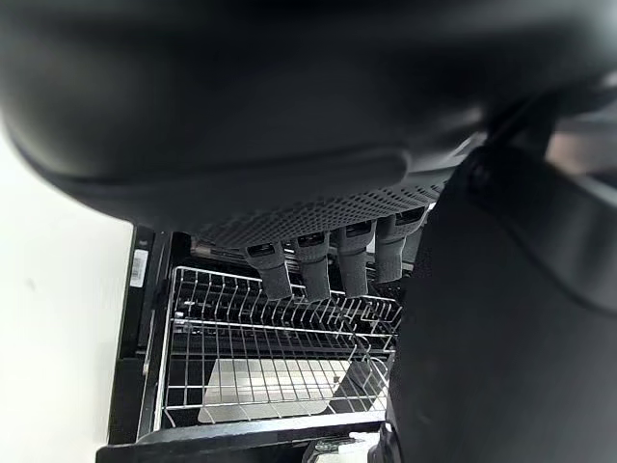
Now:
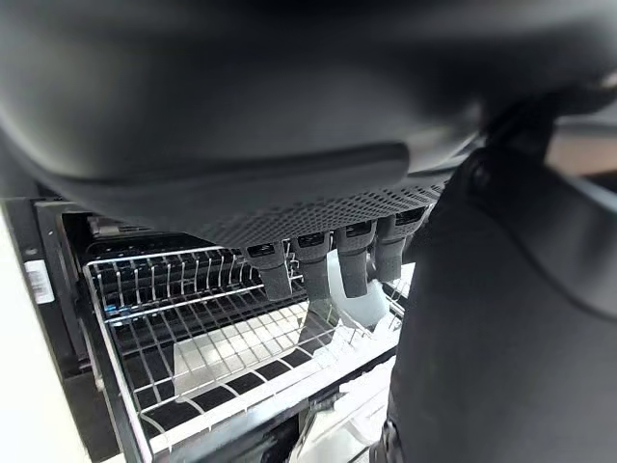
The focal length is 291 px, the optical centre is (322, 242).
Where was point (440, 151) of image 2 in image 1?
on the gripper
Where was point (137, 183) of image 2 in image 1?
on the gripper
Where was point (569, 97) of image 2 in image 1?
on the gripper
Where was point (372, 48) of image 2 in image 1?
on the gripper
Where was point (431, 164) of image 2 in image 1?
on the gripper
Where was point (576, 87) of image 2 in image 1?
on the gripper
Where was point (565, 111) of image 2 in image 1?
on the gripper
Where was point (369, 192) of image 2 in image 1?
on the gripper
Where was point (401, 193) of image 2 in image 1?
on the gripper
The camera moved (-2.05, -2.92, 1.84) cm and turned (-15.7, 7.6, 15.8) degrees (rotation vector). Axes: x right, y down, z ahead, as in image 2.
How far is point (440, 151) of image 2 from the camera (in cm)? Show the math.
Match in image 1: it moves with the camera, so can't triangulate
Depth ≈ 6.5 cm
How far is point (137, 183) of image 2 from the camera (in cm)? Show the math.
Match in image 1: it moves with the camera, so can't triangulate
Depth ≈ 5.5 cm
